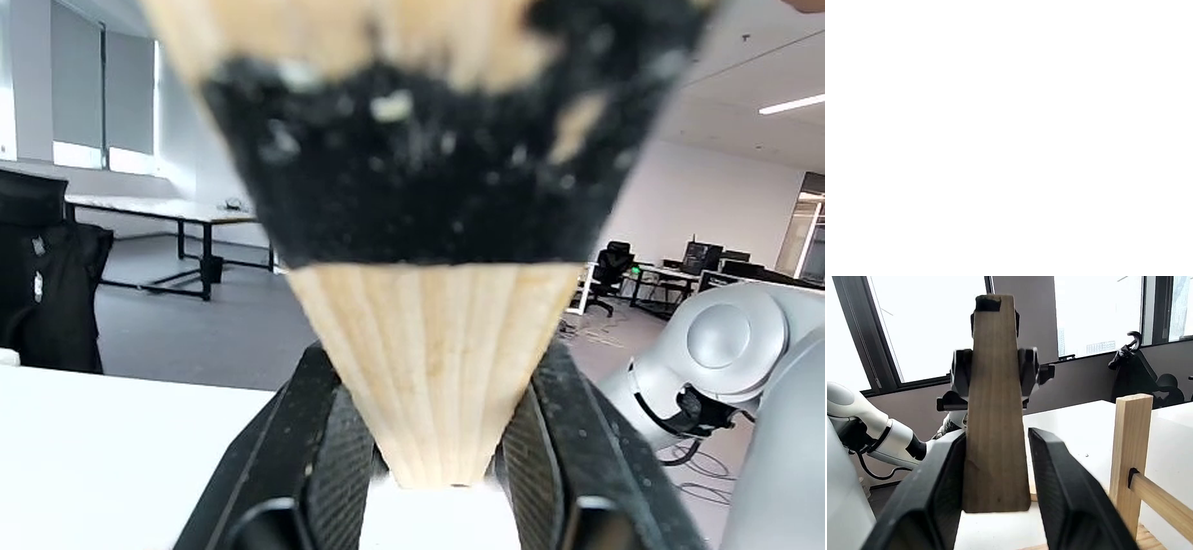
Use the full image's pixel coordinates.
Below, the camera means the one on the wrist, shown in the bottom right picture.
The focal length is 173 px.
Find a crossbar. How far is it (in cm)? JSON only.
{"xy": [1164, 503], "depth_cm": 18.1}
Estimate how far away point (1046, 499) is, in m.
0.070
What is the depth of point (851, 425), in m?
0.290
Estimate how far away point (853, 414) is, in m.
0.290
